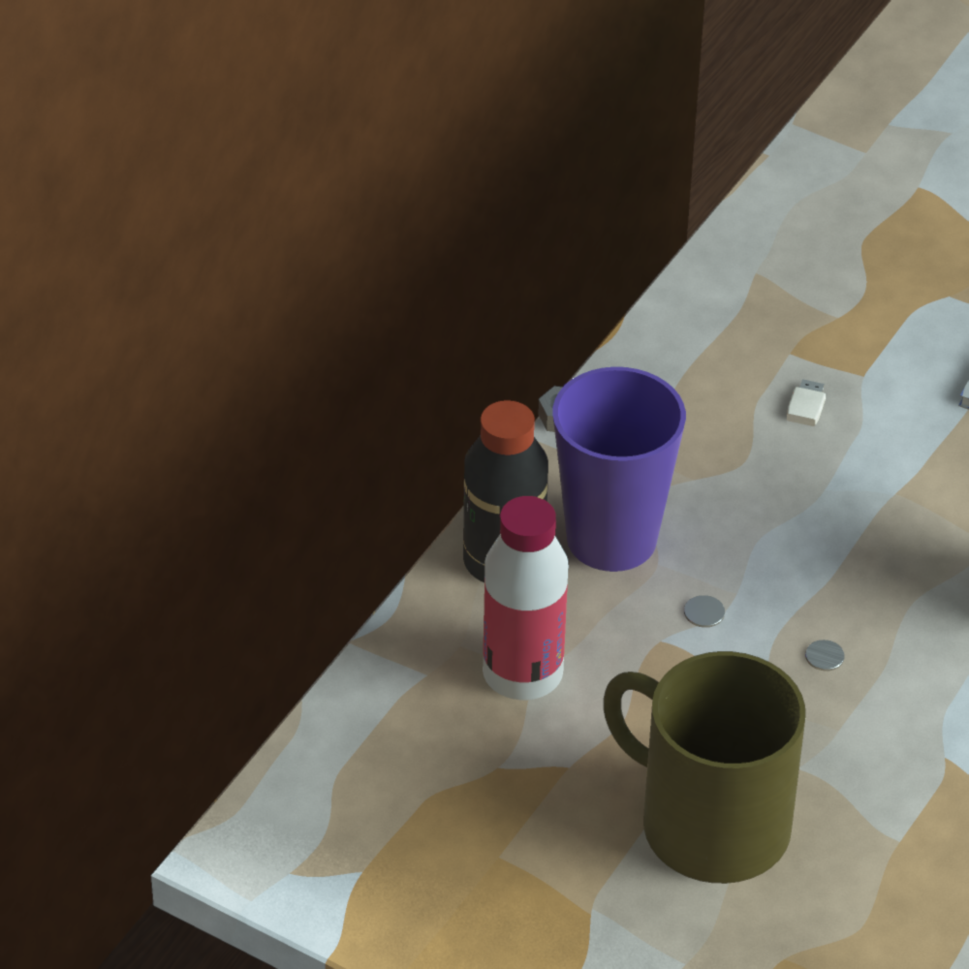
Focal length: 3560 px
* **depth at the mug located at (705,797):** 1.86 m
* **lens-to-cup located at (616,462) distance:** 1.99 m
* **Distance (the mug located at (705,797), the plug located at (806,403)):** 0.37 m
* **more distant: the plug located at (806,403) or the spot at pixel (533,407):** the spot at pixel (533,407)
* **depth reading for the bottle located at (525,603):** 1.94 m
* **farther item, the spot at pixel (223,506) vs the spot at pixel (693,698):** the spot at pixel (223,506)
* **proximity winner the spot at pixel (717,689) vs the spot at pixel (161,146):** the spot at pixel (717,689)
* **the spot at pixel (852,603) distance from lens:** 2.05 m
